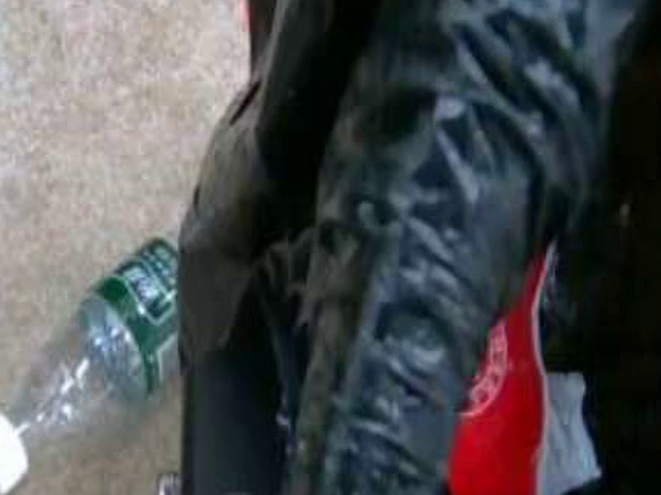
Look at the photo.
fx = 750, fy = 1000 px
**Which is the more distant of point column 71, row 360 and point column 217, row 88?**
point column 217, row 88

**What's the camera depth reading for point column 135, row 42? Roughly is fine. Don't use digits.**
sixty-one centimetres

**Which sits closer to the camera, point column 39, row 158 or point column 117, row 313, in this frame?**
point column 117, row 313

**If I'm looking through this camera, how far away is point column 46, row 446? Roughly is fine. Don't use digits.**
forty centimetres

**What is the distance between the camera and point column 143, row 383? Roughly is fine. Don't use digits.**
forty-three centimetres

